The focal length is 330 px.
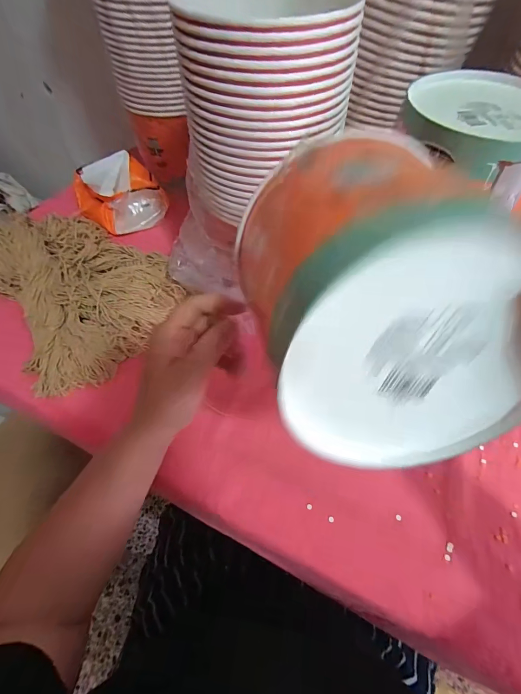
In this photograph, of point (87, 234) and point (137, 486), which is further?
point (87, 234)

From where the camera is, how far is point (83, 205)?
0.587 m

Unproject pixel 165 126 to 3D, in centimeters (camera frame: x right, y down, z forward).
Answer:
(-16.0, -36.8, 54.9)

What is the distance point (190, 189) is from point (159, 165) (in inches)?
10.71

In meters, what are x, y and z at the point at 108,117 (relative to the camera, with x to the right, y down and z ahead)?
(-0.480, -0.726, 1.039)

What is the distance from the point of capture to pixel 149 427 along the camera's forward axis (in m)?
0.263

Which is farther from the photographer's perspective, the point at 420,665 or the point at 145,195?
the point at 145,195

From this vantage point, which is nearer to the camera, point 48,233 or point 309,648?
point 309,648

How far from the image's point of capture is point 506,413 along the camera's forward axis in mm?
165

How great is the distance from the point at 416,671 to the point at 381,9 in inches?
29.43

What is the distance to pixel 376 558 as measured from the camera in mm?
315

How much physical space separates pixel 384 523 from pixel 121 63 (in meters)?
0.682

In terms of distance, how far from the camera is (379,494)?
1.119ft

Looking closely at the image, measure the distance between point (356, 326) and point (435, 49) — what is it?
1.229 ft

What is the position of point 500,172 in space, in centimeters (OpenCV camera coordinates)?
(17.8, -13.0, 24.3)

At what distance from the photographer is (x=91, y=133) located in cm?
102.7

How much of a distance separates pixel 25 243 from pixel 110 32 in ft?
1.034

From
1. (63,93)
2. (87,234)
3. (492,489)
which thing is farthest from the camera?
(63,93)

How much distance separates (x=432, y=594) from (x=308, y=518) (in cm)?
12.5

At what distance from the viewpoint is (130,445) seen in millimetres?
264

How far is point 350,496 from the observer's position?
339 millimetres

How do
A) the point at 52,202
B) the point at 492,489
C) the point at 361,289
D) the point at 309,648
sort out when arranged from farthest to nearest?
the point at 52,202 > the point at 309,648 > the point at 492,489 > the point at 361,289

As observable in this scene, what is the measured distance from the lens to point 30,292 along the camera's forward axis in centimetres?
42.1
